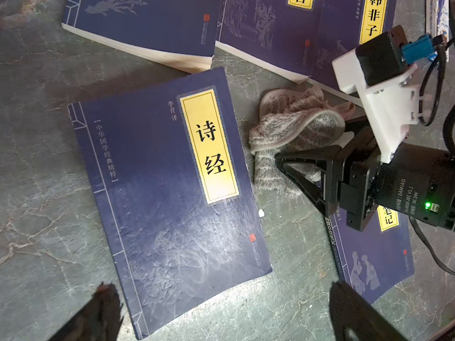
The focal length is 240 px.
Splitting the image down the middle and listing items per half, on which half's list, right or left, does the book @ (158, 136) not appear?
right
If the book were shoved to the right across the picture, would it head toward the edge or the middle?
the middle
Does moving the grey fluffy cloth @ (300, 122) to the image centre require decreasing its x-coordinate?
yes
